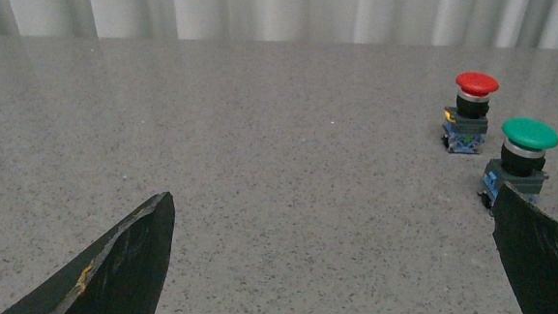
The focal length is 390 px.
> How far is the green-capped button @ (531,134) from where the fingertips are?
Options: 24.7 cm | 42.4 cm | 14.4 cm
24.7 cm
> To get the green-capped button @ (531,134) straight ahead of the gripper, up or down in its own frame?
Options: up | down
down
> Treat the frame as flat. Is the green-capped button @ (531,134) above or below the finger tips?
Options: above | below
above
